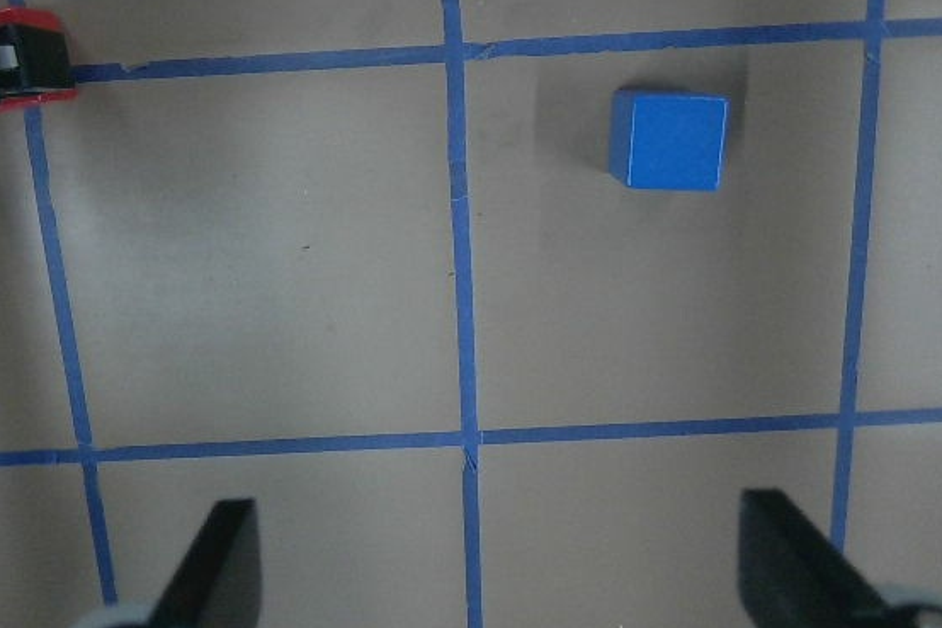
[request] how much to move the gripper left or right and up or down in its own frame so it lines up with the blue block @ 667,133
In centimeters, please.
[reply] 10.7 cm to the right, 8.3 cm up
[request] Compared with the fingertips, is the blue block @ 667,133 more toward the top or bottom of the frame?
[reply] top
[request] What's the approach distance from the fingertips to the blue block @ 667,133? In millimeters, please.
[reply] about 257 mm
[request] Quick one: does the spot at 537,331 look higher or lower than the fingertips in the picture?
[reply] higher
